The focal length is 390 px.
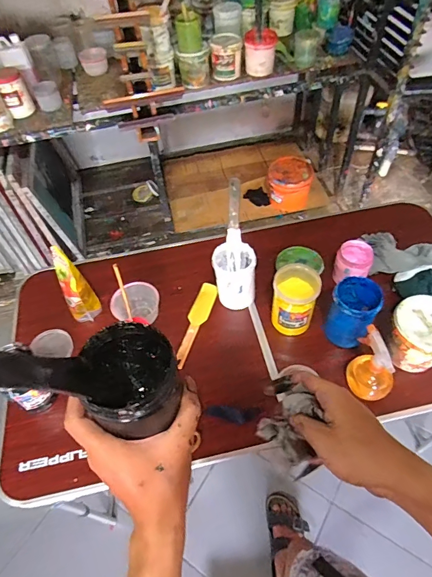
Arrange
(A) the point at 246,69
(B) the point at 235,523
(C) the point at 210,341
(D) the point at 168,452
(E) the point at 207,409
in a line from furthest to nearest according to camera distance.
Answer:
(A) the point at 246,69 → (B) the point at 235,523 → (C) the point at 210,341 → (E) the point at 207,409 → (D) the point at 168,452

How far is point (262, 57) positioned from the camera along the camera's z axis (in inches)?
56.46

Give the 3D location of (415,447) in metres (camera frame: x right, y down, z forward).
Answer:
(0.727, 0.579, 1.405)

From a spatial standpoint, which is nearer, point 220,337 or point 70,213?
point 220,337

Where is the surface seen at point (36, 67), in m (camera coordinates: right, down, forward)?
(-0.676, -0.830, 1.453)

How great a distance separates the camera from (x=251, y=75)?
1.491 meters

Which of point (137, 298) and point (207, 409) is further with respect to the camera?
point (137, 298)

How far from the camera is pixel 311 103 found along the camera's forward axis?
7.033 ft

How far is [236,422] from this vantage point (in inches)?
31.47

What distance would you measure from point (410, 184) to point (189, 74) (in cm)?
127.2

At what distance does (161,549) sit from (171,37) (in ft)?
5.383

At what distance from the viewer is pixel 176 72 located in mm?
1473

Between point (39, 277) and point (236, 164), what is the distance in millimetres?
1471

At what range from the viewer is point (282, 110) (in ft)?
7.469

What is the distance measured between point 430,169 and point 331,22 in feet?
3.282

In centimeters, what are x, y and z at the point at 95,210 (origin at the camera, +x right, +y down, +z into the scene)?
(-64.7, -42.0, 207.0)

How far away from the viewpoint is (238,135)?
241.3 cm

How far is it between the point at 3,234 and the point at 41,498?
3.825 ft

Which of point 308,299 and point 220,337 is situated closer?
point 308,299

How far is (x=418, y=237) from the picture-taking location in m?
1.085

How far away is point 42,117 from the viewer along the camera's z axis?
141.5cm

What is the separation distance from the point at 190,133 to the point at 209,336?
1.821 m

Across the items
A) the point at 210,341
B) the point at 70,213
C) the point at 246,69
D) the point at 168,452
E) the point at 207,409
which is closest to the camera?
the point at 168,452
